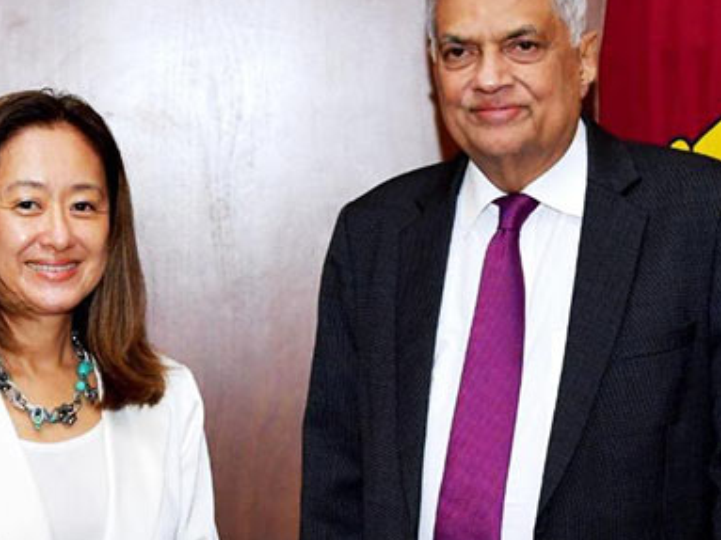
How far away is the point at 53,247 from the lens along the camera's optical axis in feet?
6.28

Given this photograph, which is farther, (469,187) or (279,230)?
(279,230)

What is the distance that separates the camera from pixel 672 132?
2.61m

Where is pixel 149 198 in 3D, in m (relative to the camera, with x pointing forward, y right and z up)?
(2.98, -0.44, 0.15)

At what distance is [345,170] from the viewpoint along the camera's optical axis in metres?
3.03

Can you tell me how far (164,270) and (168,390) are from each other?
946 mm

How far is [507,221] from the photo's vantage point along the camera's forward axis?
2.09 meters

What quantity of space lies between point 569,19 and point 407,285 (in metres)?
0.44

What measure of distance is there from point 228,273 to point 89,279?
106 cm

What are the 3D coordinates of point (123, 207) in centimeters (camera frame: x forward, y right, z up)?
(205, -34, 9)

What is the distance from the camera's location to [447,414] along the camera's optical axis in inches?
80.1

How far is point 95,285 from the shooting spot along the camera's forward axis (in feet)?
6.50

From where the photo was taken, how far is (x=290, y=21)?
9.84ft

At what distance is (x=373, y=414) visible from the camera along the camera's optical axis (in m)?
2.09

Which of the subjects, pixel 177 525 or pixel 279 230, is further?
pixel 279 230

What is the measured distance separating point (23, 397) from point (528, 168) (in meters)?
0.79

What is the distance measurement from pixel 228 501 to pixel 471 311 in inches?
44.2

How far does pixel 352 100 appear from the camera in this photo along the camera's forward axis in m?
3.02

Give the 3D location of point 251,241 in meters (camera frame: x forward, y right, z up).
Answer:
(3.02, -0.23, 0.06)

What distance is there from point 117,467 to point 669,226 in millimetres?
827

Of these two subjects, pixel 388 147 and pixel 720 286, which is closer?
pixel 720 286
